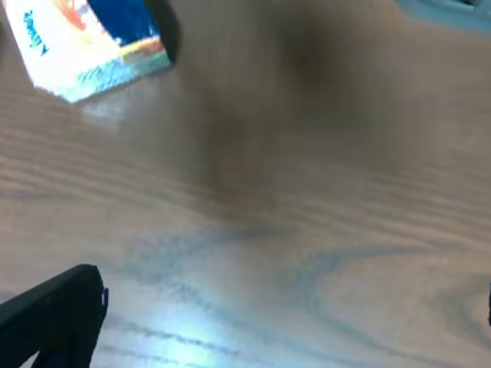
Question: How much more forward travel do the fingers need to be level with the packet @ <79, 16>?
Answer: 16.3 cm or so.

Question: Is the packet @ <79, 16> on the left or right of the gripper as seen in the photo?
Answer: That's left.

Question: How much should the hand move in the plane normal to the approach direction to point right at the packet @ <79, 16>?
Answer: Move 12.3 cm to the left and 4.0 cm up.

